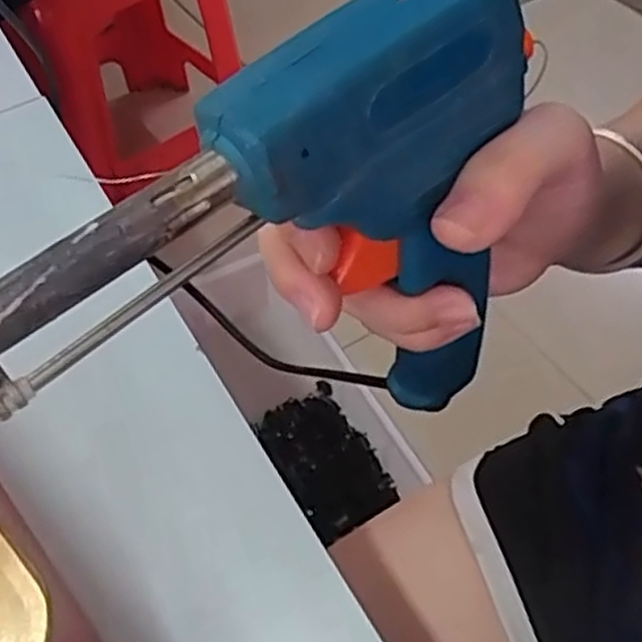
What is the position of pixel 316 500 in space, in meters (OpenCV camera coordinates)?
(-0.009, 0.224, 1.025)

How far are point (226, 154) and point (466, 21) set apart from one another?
6.4 cm

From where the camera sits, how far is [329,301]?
0.211 metres

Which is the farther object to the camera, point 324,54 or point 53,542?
point 53,542

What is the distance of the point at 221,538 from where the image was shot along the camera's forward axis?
0.785ft

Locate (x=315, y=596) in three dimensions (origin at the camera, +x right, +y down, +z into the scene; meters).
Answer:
(-0.003, 0.078, 0.234)

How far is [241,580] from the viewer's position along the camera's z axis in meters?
0.235

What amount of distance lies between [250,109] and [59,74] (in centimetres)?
98.5

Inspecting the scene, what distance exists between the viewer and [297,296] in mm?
213

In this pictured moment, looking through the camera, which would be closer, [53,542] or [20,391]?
[20,391]

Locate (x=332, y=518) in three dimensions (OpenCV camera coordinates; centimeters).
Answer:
(1.0, 24.1, 100.5)

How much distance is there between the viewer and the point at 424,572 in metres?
0.448

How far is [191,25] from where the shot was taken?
1393mm

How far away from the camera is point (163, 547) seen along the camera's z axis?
0.235m

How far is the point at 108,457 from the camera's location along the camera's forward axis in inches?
9.38

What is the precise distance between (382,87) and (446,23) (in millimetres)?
23

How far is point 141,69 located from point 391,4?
147.2cm

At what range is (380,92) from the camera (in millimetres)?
174

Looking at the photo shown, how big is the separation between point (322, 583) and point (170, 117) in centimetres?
137.9

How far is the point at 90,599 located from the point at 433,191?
0.148 meters
